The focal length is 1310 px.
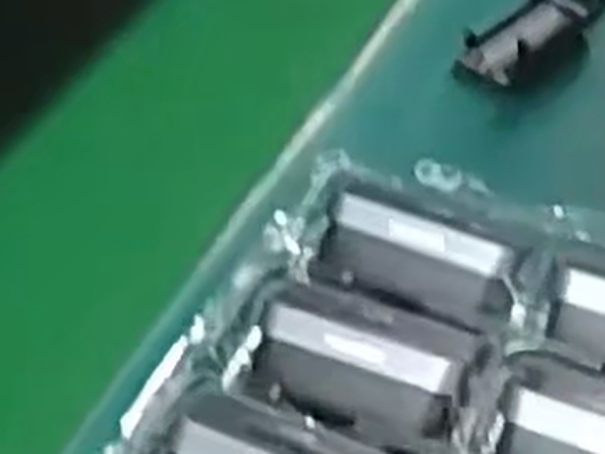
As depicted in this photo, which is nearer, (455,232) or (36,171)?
(455,232)

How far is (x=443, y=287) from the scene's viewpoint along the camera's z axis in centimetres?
47.5

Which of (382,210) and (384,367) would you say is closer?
(384,367)

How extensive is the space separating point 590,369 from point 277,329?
10.9 cm

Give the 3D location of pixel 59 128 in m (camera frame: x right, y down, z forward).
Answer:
(-0.118, -0.048, 0.633)

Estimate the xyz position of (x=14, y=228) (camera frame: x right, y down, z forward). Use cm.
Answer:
(-13.5, 0.1, 61.0)

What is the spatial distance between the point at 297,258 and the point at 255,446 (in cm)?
10.3

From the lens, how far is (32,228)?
2.020 feet

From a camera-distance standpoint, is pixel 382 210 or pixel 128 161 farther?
pixel 128 161

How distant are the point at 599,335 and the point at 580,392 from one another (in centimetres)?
2.4

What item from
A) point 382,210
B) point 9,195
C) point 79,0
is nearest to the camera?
point 382,210

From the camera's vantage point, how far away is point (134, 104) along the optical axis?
65.8 cm

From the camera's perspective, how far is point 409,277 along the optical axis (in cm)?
47.4

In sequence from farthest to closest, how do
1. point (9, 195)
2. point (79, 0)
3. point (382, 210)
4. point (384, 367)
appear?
point (79, 0) → point (9, 195) → point (382, 210) → point (384, 367)

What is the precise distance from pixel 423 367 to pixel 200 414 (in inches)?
2.97

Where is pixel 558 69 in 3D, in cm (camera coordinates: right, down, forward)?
(12.6, -7.8, 64.5)

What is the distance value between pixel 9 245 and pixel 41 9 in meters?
0.451

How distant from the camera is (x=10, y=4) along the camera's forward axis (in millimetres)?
996

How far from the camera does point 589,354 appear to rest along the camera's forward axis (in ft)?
1.498

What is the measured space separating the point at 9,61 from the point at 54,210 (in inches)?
16.25

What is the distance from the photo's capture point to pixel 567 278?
0.465 m

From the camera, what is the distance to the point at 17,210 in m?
0.614

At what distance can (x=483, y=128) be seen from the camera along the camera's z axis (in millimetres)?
626
